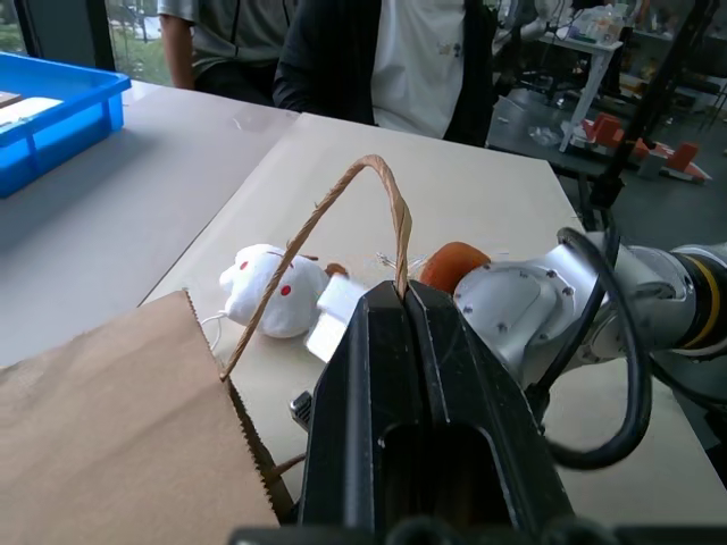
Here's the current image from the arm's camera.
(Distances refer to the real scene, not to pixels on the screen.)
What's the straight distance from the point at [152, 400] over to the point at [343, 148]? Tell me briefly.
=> My estimate is 19.4 inches.
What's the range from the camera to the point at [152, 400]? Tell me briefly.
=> Roughly 5.6 inches.
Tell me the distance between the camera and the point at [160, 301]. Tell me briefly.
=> Somewhere near 7.1 inches.
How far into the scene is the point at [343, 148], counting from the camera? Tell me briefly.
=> The point at [343, 148] sits about 23.1 inches away.
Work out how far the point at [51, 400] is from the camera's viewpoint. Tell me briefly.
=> It's about 5.8 inches away.
